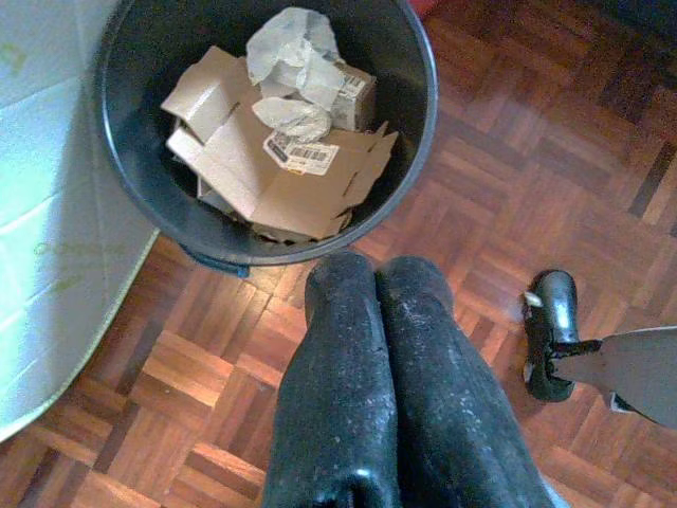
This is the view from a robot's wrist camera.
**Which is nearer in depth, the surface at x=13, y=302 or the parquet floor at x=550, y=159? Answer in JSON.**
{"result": "surface at x=13, y=302"}

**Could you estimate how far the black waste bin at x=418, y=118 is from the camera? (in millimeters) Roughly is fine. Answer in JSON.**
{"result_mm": 396}

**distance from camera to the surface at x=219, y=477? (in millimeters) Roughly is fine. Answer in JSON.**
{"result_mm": 654}

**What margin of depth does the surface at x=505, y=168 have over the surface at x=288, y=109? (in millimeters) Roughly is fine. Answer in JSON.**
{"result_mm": 152}

